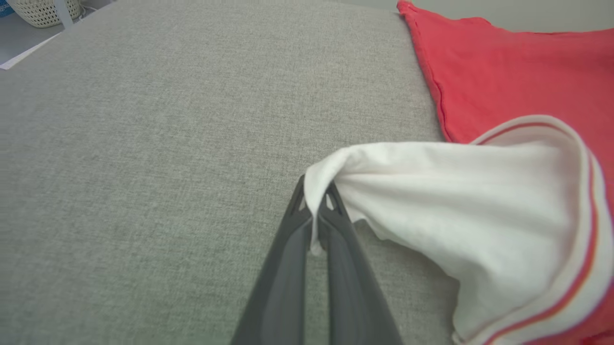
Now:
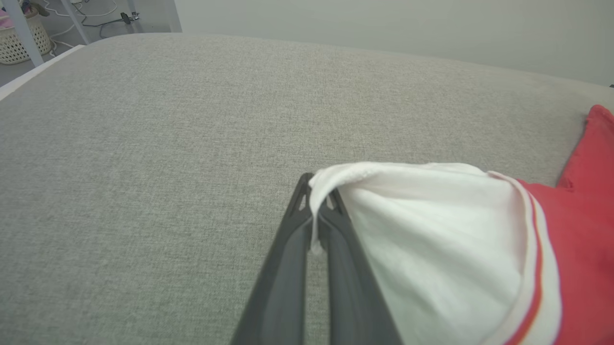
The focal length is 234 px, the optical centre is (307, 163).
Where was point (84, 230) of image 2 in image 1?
[132, 172]
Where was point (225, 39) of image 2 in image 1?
out of view
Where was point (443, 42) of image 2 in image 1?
[492, 16]
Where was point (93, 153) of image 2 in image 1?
[137, 97]
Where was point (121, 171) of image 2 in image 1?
[167, 116]
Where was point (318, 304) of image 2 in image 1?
[384, 264]
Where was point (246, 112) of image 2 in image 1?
[295, 65]
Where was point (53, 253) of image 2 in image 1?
[99, 193]
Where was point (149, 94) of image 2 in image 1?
[191, 43]
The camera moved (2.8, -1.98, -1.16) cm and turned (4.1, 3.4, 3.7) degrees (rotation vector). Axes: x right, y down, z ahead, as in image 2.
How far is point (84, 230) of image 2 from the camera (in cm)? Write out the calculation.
Match in image 1: (132, 172)
Lens distortion: too large to triangulate
Estimated depth ≈ 13.4 cm
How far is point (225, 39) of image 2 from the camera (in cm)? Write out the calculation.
Match in image 1: out of view, so can't triangulate
Estimated depth ≈ 32.2 cm
